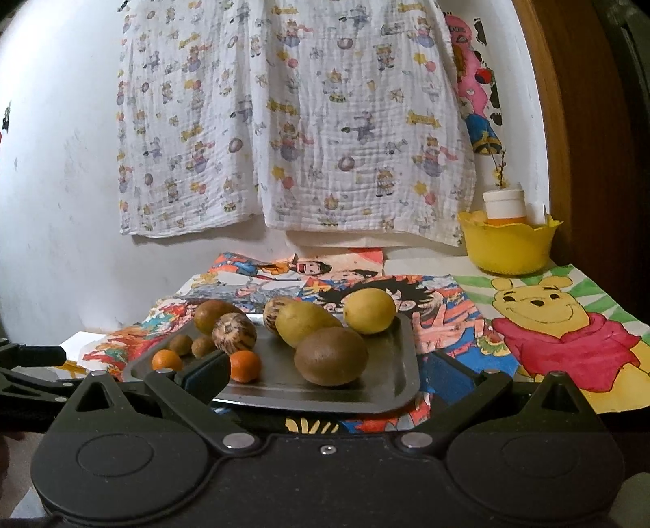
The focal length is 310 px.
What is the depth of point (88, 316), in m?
0.994
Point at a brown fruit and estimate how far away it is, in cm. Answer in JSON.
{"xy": [332, 356], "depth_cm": 24.4}
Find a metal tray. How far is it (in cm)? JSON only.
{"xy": [389, 382], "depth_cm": 25.8}
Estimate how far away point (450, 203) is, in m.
0.589
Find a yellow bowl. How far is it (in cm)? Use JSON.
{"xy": [513, 248], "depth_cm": 44.0}
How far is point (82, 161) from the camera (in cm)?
77.4
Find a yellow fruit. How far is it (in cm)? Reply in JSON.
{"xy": [369, 308], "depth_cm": 33.8}
